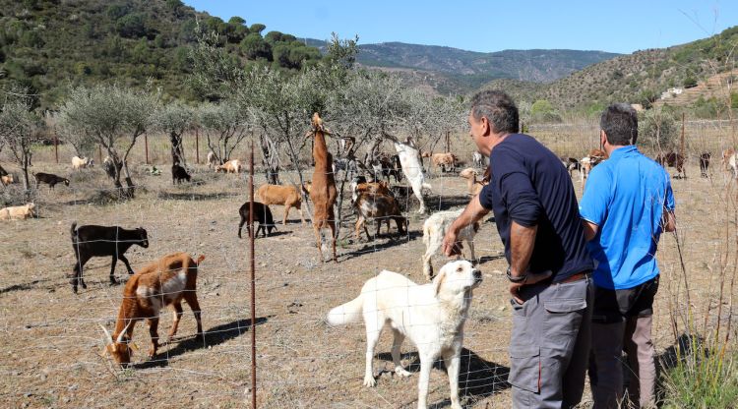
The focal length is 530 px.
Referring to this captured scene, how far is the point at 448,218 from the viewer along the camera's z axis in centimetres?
805

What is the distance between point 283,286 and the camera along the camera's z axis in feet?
25.5

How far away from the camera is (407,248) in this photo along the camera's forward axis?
1009 centimetres

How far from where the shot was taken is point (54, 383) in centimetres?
482

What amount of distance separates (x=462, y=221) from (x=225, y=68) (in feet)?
32.2

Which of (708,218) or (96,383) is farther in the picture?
(708,218)

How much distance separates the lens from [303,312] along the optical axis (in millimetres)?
6609

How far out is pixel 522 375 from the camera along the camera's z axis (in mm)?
2629

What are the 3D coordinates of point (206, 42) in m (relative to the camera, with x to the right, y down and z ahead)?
(-3.54, -3.52, 11.62)

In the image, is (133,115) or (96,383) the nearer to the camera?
(96,383)

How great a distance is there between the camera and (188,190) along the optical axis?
18484mm

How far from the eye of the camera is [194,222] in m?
12.7

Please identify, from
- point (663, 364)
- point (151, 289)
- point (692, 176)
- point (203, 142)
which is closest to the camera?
point (663, 364)

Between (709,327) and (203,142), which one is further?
(203,142)

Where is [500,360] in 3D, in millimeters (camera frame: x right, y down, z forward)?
(1232, 1463, 5016)

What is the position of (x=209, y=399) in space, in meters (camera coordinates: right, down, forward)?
(-1.34, 1.64, 4.48)

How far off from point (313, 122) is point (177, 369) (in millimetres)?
5247

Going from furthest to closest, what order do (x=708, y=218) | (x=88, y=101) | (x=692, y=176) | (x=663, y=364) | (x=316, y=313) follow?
1. (x=692, y=176)
2. (x=88, y=101)
3. (x=708, y=218)
4. (x=316, y=313)
5. (x=663, y=364)

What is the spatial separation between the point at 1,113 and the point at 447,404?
17.2 metres

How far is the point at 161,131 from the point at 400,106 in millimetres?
17349

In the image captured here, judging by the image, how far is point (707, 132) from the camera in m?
10.8

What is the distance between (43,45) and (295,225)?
147ft

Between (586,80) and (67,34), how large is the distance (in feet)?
181
